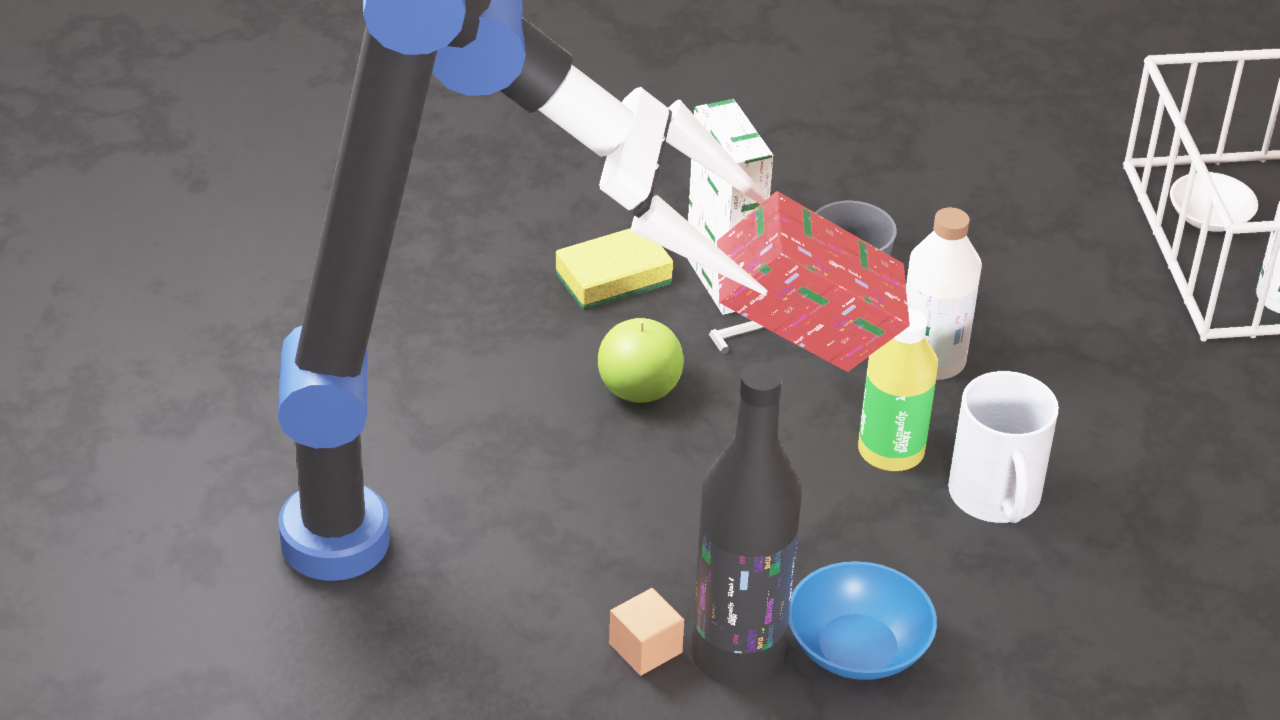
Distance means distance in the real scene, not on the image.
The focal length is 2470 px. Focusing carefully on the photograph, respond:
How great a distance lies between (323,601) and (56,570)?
225 mm

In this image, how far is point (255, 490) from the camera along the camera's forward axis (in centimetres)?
212.2

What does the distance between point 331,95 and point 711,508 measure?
870 millimetres

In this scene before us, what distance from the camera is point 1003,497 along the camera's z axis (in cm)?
210.1

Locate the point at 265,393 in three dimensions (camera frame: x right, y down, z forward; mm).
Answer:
(-335, 30, 2213)

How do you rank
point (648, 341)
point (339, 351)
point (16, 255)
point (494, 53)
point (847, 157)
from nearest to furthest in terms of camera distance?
point (494, 53), point (339, 351), point (648, 341), point (16, 255), point (847, 157)

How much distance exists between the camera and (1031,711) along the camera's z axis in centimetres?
196.6

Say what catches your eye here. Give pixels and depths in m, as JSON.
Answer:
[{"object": "hex key", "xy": [731, 333], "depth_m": 2.284}, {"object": "bowl", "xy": [862, 619], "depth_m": 2.028}]

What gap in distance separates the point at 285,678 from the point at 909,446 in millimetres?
575

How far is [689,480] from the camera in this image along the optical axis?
2.147m

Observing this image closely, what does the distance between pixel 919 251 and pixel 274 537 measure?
0.617 meters

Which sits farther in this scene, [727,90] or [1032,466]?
[727,90]

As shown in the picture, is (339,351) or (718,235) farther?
(718,235)

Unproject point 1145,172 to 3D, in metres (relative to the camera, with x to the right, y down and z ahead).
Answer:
(0.498, -0.185, 2.435)

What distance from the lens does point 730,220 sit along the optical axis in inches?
88.04

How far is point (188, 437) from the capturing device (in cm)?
216.8

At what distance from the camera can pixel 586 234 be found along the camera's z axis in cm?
239.4

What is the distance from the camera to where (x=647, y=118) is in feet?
6.093
